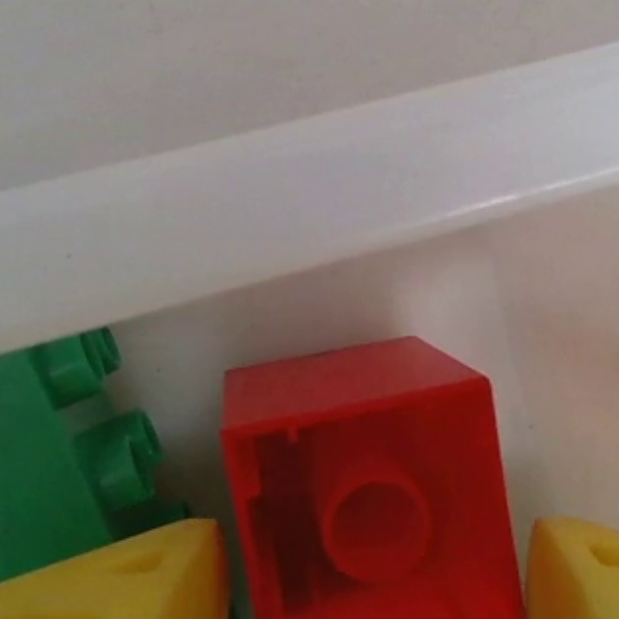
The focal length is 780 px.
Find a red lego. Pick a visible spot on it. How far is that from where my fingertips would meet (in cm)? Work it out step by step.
Where the fingertips would meet: at (375, 559), depth ≈ 9.4 cm
Red lego: at (364, 454), depth ≈ 9.0 cm
Ahead = object depth − fingertip depth = 9.0 − 9.4 = -0.4 cm
Right of the fingertips ≈ -0.1 cm
Down from the fingertips ≈ -1.4 cm
Distance = √(ahead² + right² + down²) = √((-0.4)² + (-0.1)² + (-1.4)²) = 1.5 cm
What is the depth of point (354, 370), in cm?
10.6
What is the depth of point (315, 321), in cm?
12.6
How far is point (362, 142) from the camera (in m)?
0.12
